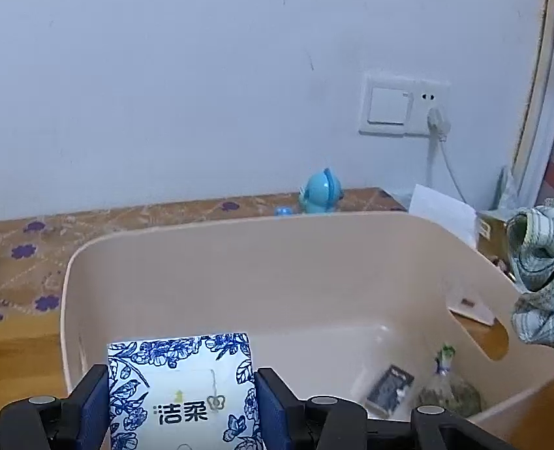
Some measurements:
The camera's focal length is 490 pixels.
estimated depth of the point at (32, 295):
424 millimetres.
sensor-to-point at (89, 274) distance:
306 millimetres.
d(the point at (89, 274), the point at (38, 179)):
297 millimetres.
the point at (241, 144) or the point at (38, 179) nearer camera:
The point at (38, 179).
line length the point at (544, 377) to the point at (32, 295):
441 millimetres.
